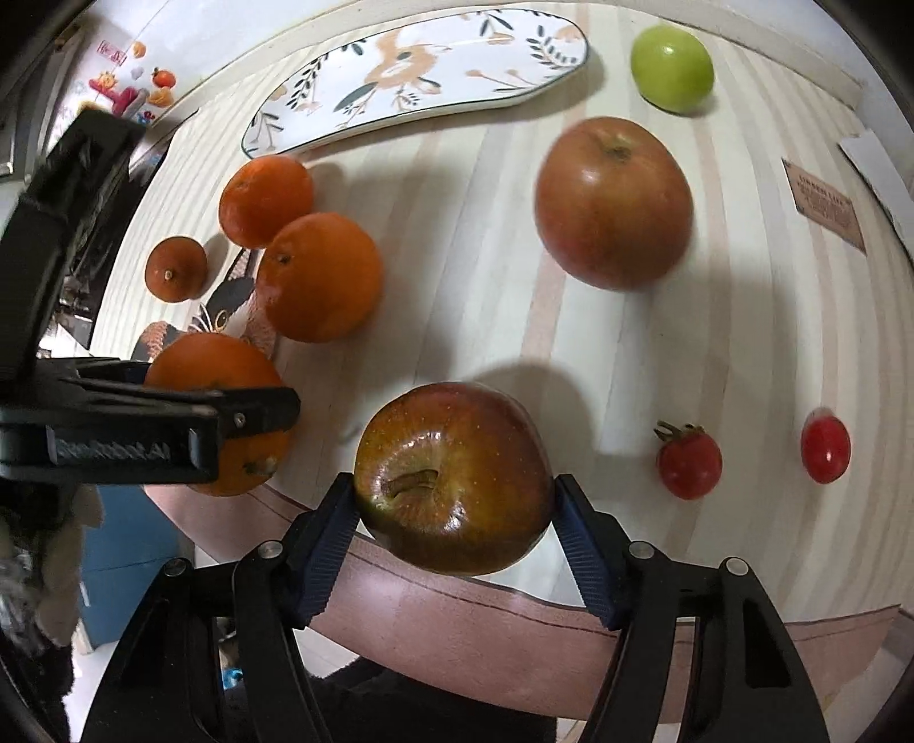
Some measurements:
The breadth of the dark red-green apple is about 6 cm.
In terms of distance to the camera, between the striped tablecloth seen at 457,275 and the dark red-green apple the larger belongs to the striped tablecloth.
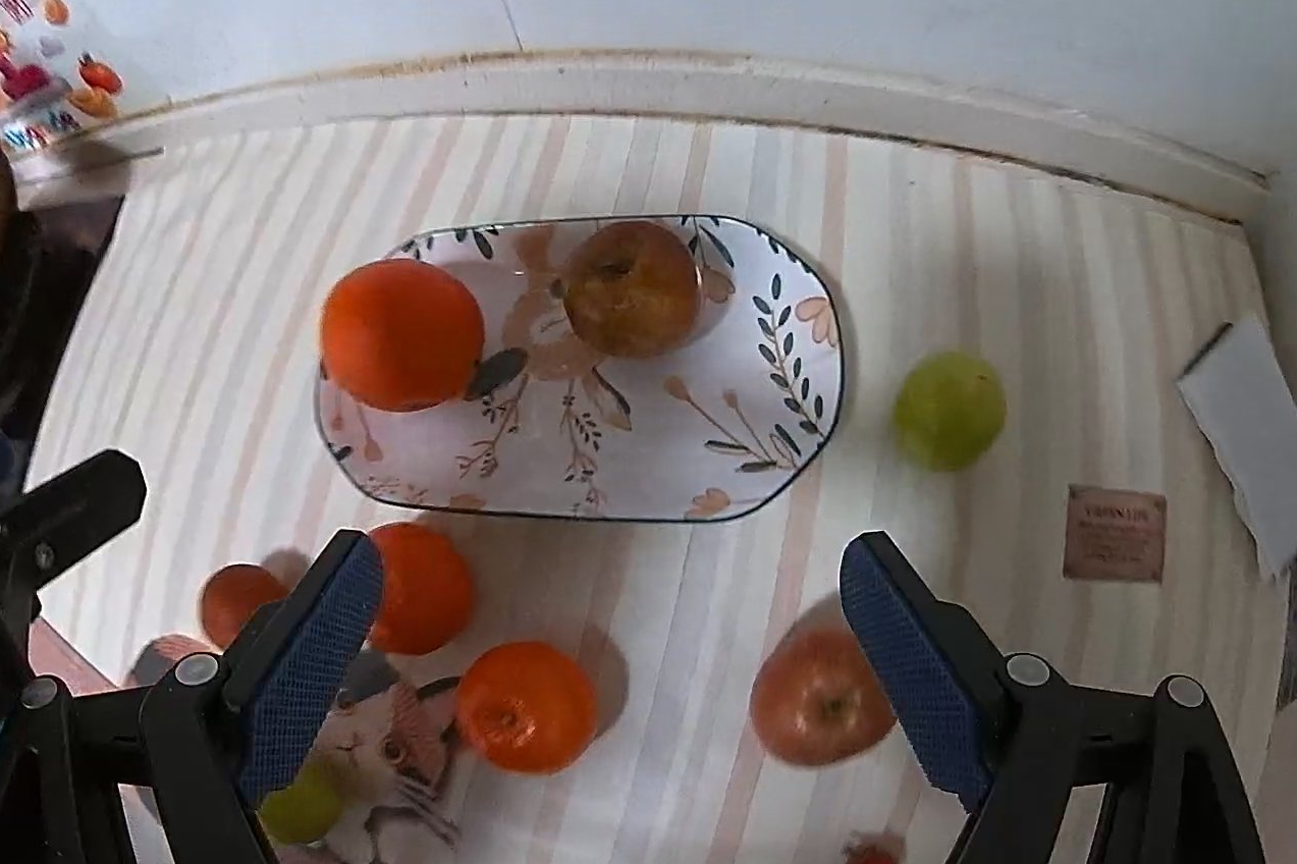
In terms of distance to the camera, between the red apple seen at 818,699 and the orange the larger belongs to the orange.
